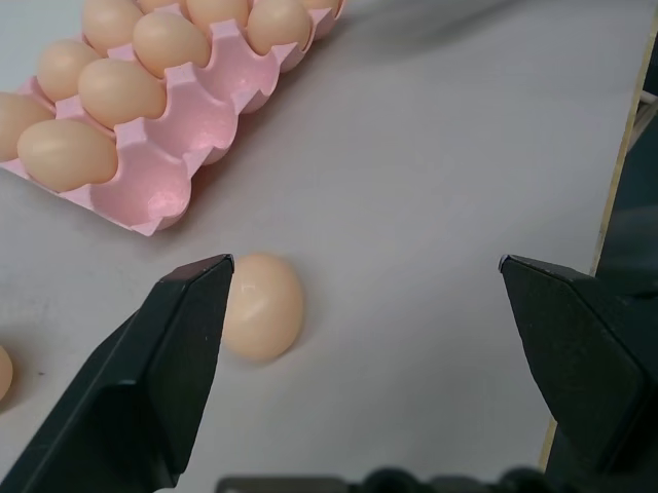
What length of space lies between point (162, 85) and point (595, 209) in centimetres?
24.9

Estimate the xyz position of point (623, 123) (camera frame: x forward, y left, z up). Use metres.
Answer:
(0.246, -0.180, 0.077)

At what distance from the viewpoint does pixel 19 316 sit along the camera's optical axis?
0.20 metres

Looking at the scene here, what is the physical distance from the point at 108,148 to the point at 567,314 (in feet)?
0.71

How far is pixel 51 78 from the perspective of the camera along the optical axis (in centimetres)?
22.1

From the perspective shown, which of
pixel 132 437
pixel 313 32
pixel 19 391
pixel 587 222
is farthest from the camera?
pixel 313 32

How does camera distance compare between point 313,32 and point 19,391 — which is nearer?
point 19,391

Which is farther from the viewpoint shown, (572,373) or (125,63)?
(125,63)

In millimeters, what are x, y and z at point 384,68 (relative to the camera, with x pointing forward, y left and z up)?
(271, -36, 121)

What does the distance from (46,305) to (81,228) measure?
4.5 centimetres

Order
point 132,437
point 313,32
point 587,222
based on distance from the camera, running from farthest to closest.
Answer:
point 313,32, point 587,222, point 132,437

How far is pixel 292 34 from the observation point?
0.24m

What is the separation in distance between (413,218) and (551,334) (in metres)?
0.14

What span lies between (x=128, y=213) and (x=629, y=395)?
21.3cm

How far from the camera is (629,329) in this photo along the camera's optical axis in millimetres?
64

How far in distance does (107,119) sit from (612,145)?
0.939ft

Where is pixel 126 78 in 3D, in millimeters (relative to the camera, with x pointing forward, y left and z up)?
(214, 108, 91)

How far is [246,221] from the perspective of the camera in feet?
0.71

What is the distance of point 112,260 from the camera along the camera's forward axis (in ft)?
0.68

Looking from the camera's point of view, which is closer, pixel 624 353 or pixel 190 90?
pixel 624 353

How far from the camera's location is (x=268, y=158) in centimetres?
23.8

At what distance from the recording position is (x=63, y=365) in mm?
183

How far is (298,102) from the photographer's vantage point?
260mm
